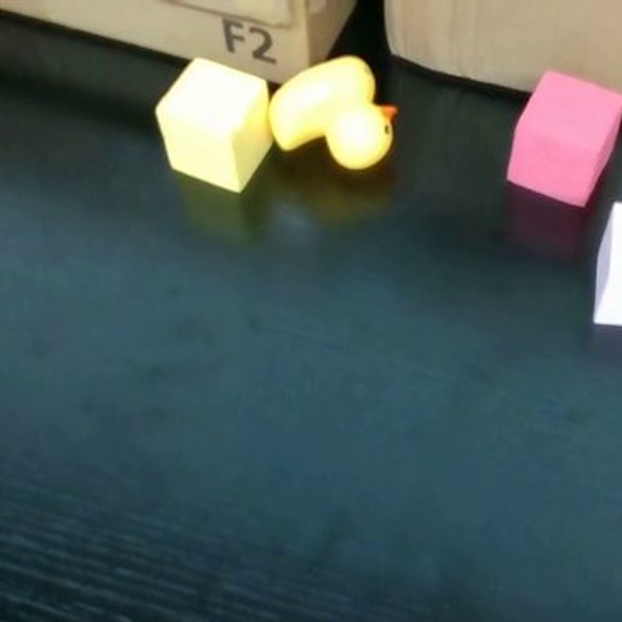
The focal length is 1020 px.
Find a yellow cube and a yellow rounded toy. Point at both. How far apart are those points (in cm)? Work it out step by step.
Yellow cube: pixel (215, 110), depth ≈ 44.4 cm
Yellow rounded toy: pixel (327, 102), depth ≈ 45.8 cm
Difference in the image plane ≈ 4.8 cm
Depth difference = 45.8 - 44.4 = 1.4 cm
Total distance = √(difference in the image plane² + depth difference²) = √(4.8² + 1.4²) = 5.0 cm
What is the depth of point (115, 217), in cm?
45.4
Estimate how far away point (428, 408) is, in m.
0.413
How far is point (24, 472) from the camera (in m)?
0.396
